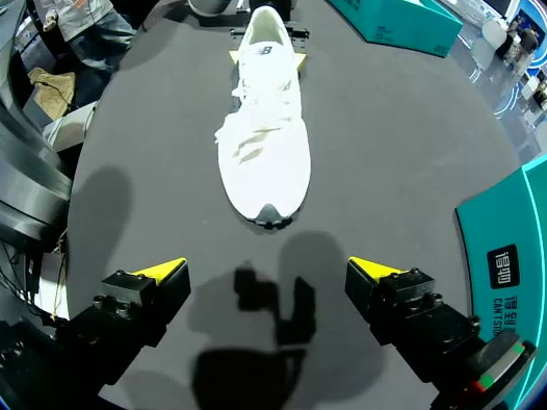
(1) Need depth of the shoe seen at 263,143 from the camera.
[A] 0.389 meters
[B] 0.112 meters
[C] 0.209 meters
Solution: C
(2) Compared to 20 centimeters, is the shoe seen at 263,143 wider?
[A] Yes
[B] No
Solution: B
